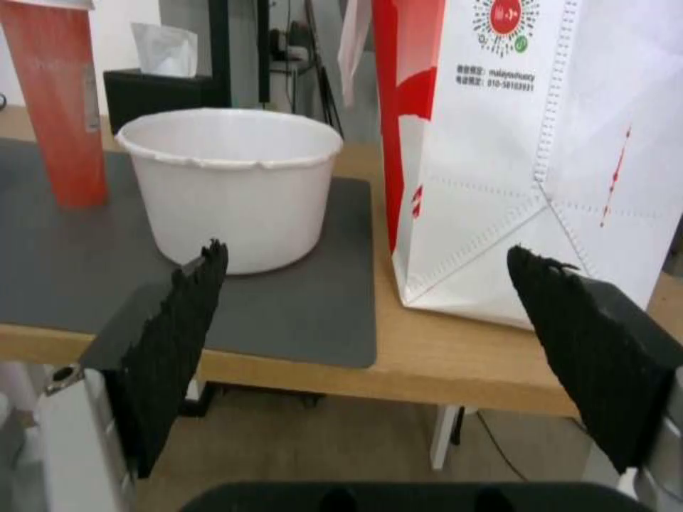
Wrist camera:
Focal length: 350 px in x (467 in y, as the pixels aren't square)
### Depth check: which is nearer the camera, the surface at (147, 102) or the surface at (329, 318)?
The surface at (329, 318).

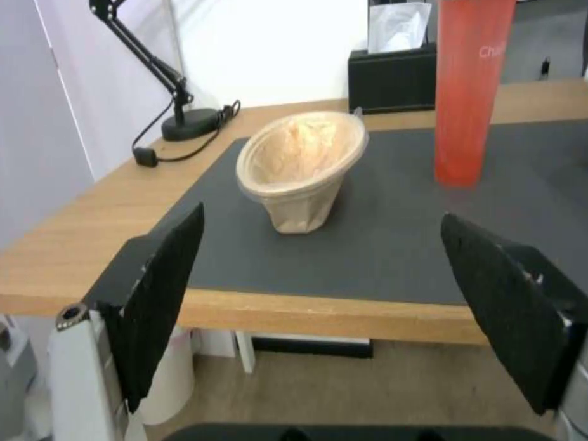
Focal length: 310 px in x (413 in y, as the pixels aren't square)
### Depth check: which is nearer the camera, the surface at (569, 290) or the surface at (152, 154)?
The surface at (569, 290).

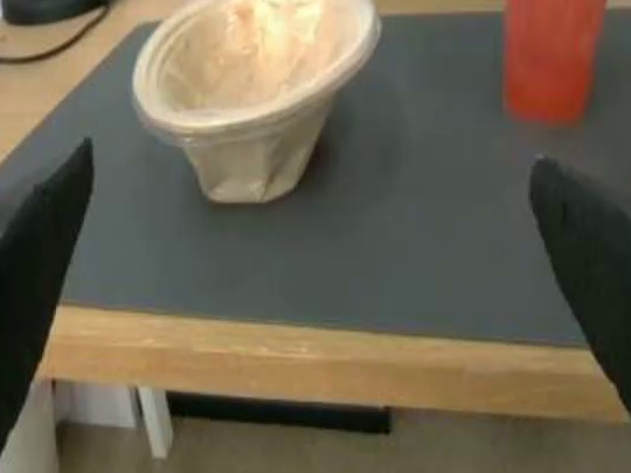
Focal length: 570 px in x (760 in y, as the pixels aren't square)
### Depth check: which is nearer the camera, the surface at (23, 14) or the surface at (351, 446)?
The surface at (23, 14).

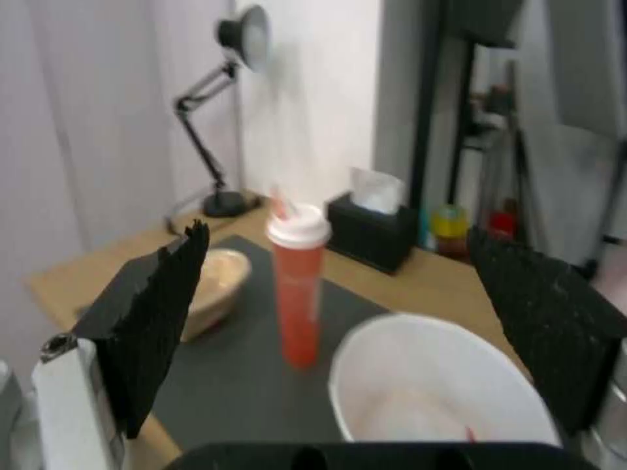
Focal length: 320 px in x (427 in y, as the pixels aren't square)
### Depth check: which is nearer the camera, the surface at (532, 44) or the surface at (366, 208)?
The surface at (366, 208).

